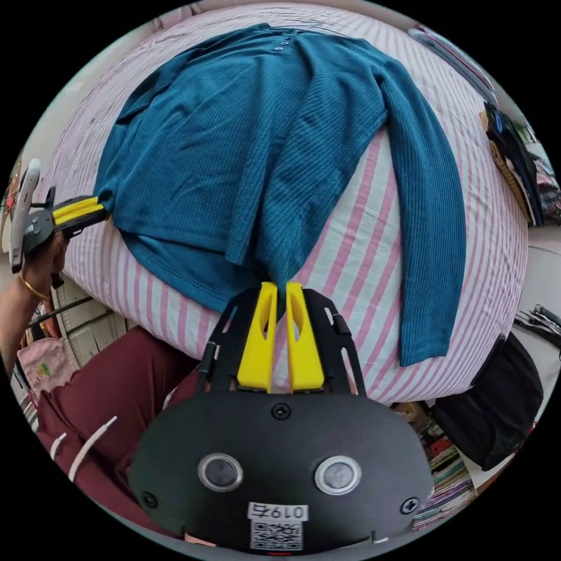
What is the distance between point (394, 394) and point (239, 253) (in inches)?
12.70

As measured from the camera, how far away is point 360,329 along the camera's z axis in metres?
0.18

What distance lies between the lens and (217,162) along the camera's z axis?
0.15 m

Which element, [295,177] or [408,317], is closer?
[295,177]

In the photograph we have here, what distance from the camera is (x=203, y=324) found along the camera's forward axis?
0.624 feet

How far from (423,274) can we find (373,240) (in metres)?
0.09

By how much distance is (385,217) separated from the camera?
15.9 cm

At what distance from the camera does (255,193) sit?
0.14 m

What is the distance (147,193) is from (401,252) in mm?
339

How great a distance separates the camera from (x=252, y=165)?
129 millimetres

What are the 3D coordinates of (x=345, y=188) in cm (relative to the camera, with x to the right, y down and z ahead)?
(7.0, -10.1, 15.0)

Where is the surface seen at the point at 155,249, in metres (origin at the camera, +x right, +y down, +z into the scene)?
(-0.161, -0.043, 0.175)

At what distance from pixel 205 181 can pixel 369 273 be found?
0.21m

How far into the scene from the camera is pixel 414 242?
0.516 ft

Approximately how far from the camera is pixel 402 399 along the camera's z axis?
0.20 meters

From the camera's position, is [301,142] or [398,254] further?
[398,254]

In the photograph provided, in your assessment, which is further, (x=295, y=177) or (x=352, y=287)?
(x=352, y=287)

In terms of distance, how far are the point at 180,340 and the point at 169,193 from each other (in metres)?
0.20

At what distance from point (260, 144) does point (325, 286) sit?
0.16 m

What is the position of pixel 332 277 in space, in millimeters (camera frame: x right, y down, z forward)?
(59, -6, 174)

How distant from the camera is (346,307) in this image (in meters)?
0.18
